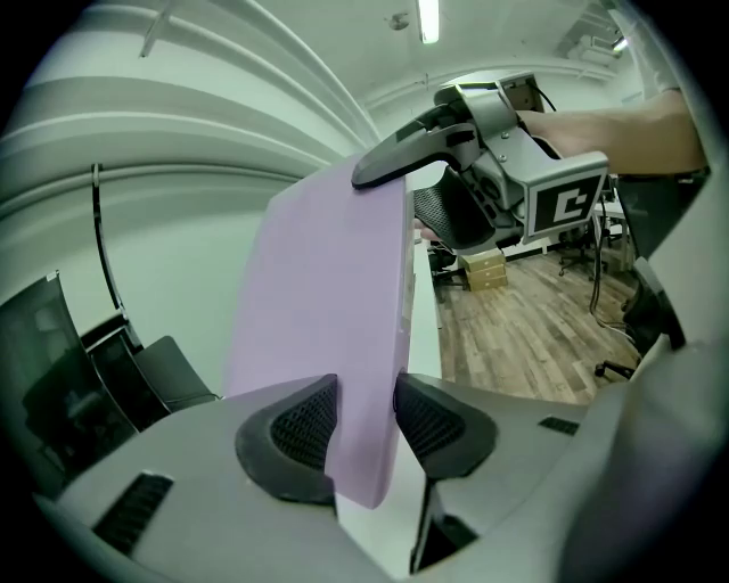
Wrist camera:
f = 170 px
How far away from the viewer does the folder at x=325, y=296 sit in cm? ~13 centimeters
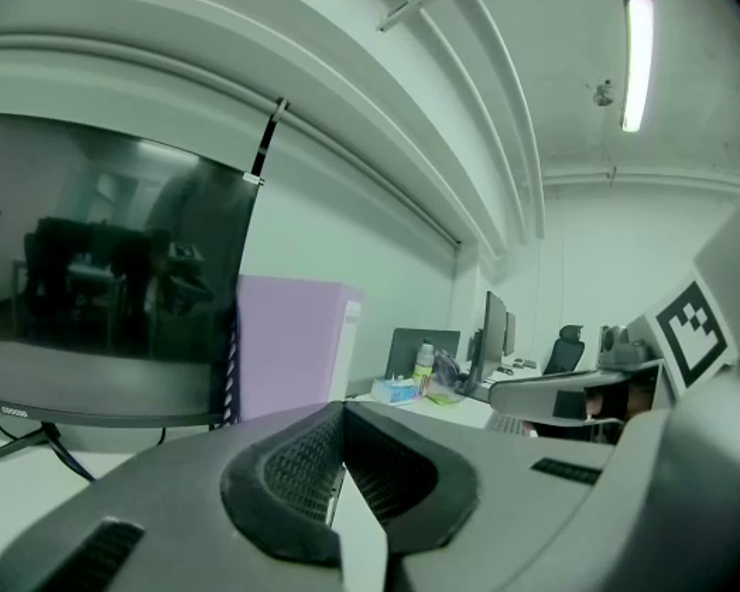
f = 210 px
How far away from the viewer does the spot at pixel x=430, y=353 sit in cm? ~77 centimeters
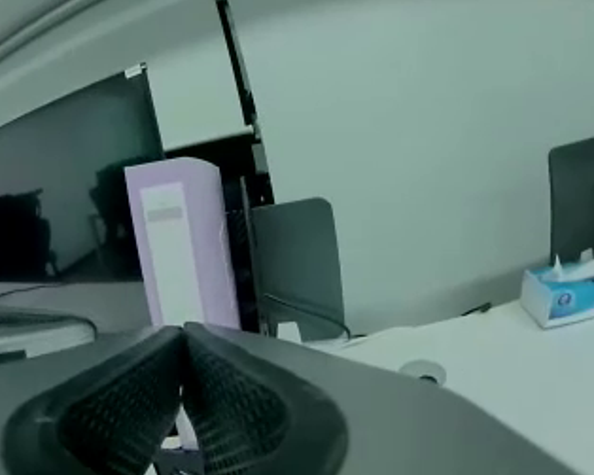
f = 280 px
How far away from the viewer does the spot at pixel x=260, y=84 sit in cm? ~65 centimeters
